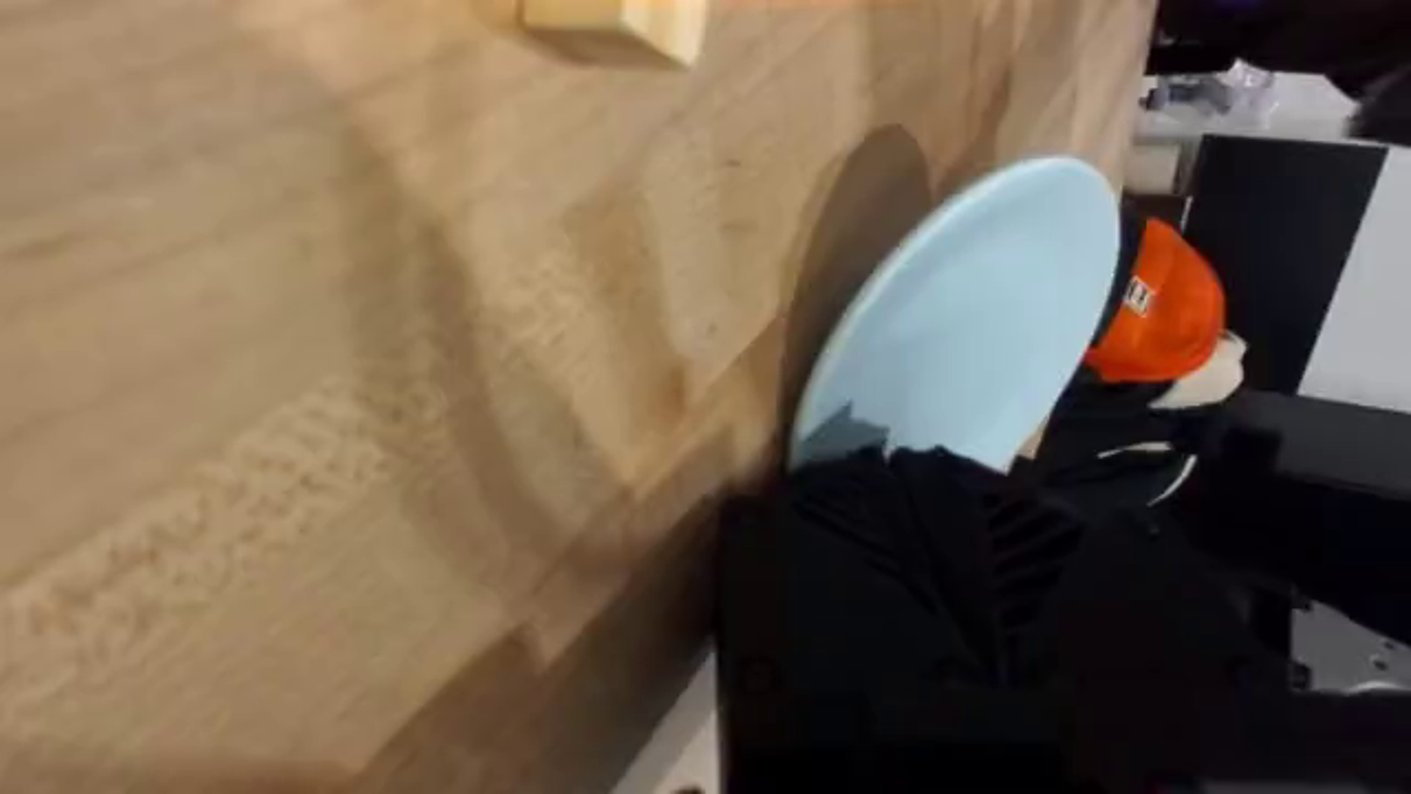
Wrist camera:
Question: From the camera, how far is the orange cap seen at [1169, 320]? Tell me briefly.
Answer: Depth: 62cm.

